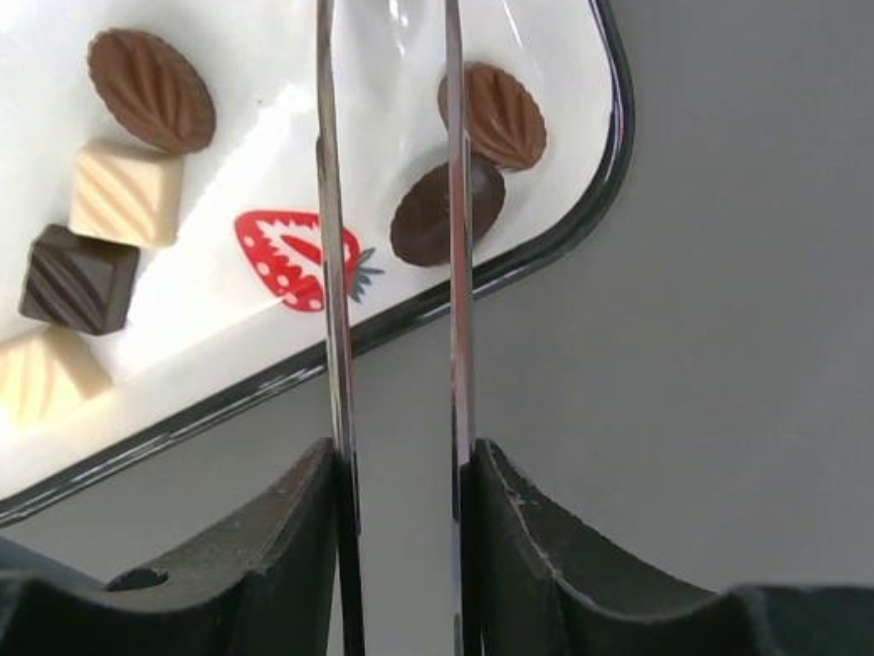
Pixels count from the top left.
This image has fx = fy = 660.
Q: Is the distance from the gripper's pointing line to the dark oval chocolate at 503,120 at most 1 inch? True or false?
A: False
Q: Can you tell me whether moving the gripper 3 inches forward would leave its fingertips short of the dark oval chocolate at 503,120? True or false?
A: True
